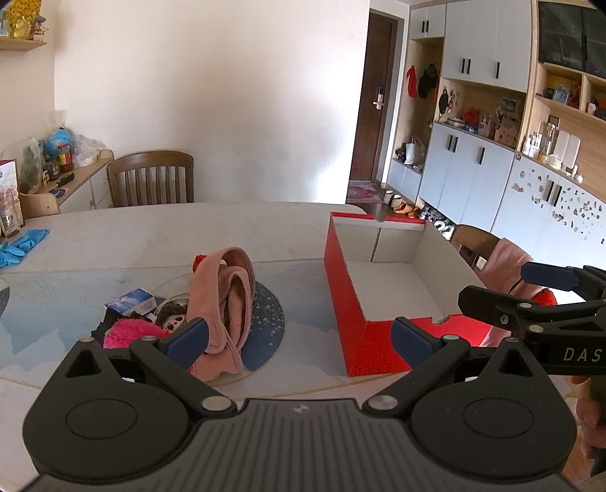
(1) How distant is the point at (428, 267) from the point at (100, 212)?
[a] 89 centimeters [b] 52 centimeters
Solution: a
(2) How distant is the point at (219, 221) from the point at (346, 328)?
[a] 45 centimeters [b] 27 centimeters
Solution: a
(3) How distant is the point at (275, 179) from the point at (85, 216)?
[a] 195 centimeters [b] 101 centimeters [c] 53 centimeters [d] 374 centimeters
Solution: b
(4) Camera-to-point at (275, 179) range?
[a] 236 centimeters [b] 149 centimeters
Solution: b
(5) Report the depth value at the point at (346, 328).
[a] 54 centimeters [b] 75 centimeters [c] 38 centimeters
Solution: c
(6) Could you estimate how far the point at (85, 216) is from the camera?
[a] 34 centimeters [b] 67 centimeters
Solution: b
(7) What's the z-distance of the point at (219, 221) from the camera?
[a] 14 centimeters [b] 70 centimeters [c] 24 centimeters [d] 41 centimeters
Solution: b
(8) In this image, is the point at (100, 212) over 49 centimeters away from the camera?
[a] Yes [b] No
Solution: a
